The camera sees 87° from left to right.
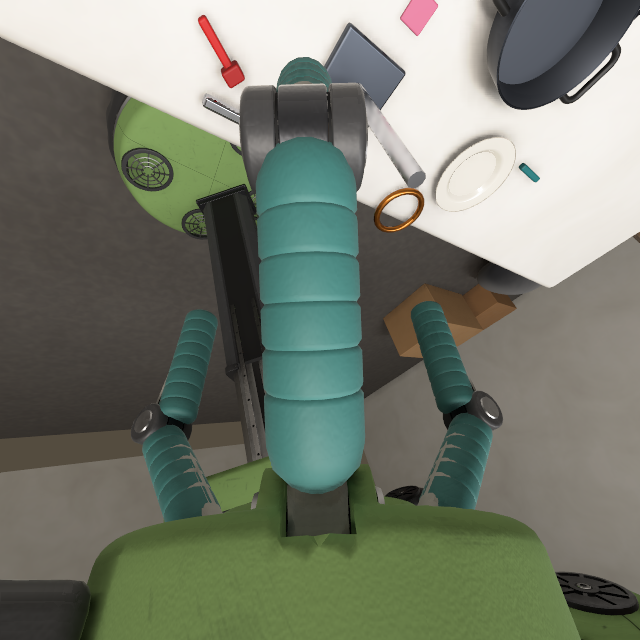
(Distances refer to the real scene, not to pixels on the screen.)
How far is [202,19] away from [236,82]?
0.061 meters

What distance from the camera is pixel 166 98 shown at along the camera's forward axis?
397 mm

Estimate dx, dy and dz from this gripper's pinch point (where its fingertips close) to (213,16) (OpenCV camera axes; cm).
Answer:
(-10.7, -29.1, 21.8)

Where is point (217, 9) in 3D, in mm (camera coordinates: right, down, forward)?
(-105, -317, 345)

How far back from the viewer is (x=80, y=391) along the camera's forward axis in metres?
2.366

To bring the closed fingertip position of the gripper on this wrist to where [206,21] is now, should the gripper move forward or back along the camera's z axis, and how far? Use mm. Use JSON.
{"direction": "forward", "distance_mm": 212}

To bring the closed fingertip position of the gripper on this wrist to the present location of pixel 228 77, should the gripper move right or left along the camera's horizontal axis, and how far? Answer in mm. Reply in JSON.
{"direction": "left", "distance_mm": 100}

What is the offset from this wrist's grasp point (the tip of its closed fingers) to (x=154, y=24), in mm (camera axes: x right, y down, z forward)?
(-164, -276, 210)

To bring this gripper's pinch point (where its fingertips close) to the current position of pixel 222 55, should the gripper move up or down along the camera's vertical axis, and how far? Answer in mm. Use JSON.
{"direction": "up", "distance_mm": 267}

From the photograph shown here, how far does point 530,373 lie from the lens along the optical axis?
2949mm

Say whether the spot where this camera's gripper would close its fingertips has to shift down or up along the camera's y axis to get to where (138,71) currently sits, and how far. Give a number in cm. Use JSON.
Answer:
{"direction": "up", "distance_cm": 24.9}

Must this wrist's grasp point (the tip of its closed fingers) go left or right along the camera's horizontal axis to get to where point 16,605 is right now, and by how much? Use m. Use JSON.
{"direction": "left", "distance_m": 0.030}

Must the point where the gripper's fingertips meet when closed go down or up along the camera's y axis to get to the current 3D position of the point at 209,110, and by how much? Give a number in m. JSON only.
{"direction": "up", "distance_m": 0.238}

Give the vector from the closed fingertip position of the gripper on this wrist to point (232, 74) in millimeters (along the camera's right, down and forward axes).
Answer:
(-96, -254, 250)

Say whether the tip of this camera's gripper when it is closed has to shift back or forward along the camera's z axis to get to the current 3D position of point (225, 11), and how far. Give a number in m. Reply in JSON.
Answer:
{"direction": "forward", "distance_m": 0.217}

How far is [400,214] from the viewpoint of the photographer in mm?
665

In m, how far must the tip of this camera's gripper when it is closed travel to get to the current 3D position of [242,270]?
0.856

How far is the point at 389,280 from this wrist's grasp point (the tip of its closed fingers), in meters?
2.214
